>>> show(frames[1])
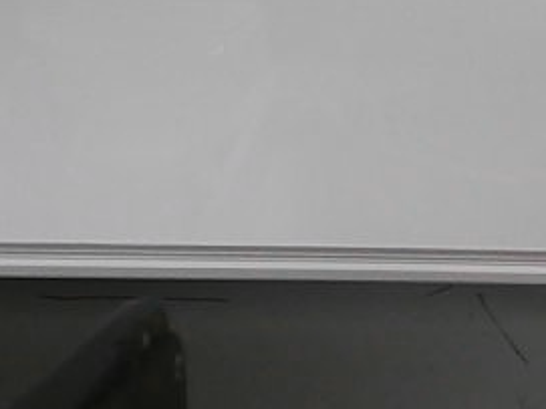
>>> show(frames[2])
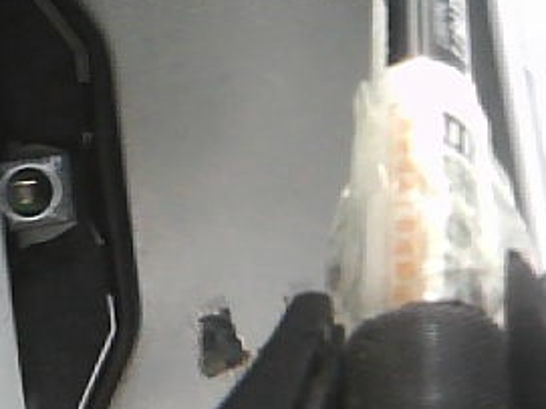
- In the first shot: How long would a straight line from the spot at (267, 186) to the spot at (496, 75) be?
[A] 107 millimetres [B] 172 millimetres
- [A] 107 millimetres
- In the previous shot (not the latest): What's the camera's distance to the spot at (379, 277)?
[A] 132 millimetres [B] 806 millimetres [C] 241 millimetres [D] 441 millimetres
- [D] 441 millimetres
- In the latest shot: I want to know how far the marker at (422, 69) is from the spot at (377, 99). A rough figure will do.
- 7 millimetres.
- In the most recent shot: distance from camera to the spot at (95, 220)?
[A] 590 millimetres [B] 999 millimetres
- [B] 999 millimetres
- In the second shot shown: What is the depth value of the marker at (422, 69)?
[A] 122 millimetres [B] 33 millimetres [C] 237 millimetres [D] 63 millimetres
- [A] 122 millimetres
